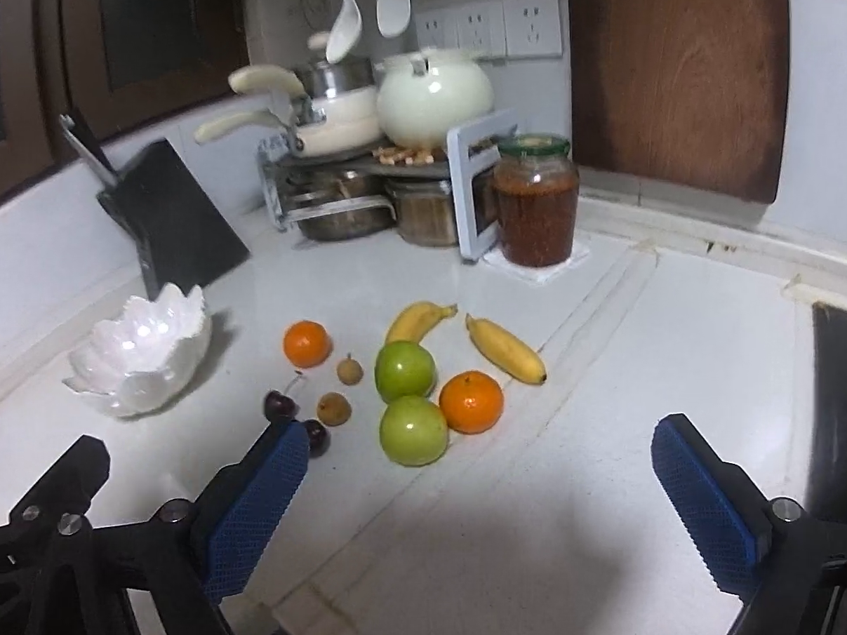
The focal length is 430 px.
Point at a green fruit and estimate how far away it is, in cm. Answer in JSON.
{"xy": [412, 426], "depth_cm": 27.6}
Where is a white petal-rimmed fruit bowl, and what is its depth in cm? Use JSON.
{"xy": [139, 360], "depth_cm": 39.6}
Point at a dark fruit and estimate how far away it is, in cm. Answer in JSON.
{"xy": [318, 436], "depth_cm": 29.9}
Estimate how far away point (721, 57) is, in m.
0.368
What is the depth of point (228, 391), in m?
0.368
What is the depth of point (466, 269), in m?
0.538
